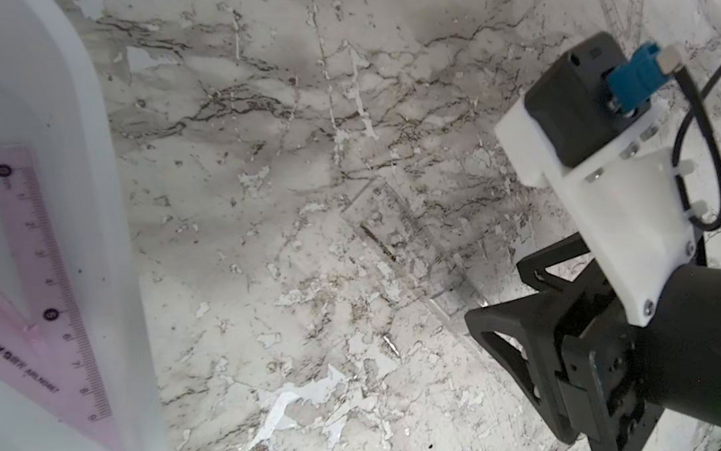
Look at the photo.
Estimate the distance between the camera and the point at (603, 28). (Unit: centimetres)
about 33 cm

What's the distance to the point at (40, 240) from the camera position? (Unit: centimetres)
about 20 cm

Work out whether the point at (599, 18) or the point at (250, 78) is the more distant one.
the point at (599, 18)

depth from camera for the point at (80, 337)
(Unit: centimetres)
about 20 cm

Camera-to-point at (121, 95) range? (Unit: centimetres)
about 22 cm

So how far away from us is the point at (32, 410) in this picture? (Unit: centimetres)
about 20 cm

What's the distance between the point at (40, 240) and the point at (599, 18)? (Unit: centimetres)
about 36 cm

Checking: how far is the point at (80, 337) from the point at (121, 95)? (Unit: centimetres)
about 9 cm

